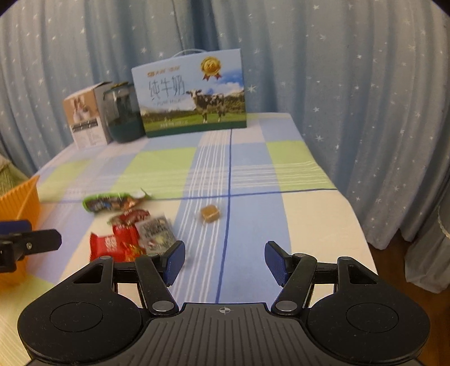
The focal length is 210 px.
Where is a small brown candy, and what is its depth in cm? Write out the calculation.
Location: (210, 212)
Endpoints: (202, 217), (218, 209)
Apparent size = √((218 − 202)² + (217 − 209)²) = 18 px
Actual size ≈ 2.2 cm
Distance from the camera = focal length × actual size / apparent size = 210 × 2.2 / 18 = 25.7 cm
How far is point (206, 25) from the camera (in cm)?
53.6
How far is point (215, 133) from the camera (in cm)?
50.6
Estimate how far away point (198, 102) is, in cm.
48.1
